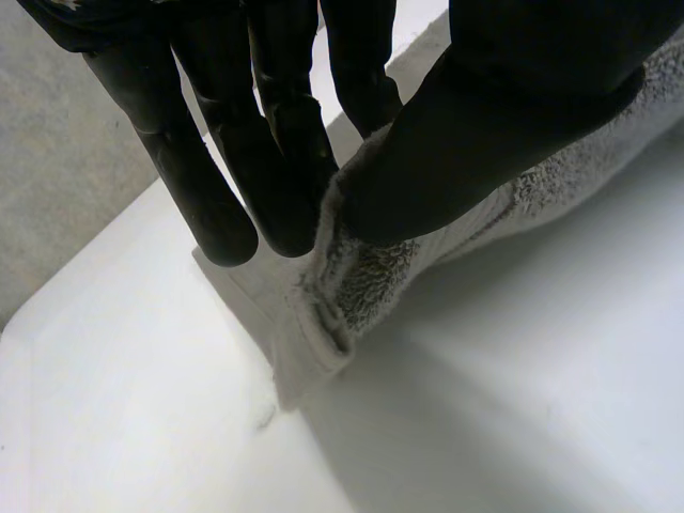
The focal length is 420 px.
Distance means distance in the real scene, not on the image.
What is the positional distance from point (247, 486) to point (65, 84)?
24.83 inches

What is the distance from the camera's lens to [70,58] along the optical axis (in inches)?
23.33

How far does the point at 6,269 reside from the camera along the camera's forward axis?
25.04 inches

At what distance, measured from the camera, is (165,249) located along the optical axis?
494 mm

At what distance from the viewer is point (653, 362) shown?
0.608 ft

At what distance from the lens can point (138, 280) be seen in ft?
1.571

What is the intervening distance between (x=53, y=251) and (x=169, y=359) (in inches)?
17.94

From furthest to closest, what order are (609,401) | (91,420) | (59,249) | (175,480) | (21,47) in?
(59,249) → (21,47) → (91,420) → (175,480) → (609,401)

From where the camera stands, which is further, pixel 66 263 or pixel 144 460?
pixel 66 263

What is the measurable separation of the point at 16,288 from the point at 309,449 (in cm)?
64.9

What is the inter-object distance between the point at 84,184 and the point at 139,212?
4.08 inches

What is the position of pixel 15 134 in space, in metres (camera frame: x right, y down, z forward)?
(-0.463, -0.178, 0.588)

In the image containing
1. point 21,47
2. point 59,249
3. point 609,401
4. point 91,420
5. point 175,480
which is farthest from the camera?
point 59,249

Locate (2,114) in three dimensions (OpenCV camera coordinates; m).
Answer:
(-0.470, -0.201, 0.574)

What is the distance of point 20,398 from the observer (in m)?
0.459

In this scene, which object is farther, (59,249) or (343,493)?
(59,249)

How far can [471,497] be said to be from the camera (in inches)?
7.23

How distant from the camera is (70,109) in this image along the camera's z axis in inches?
24.10

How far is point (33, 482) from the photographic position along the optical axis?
13.88 inches

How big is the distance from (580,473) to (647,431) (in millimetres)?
33

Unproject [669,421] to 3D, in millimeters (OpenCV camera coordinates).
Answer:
(135, 67, 172)

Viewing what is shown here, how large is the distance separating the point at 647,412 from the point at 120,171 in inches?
28.77

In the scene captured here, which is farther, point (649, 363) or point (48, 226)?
point (48, 226)
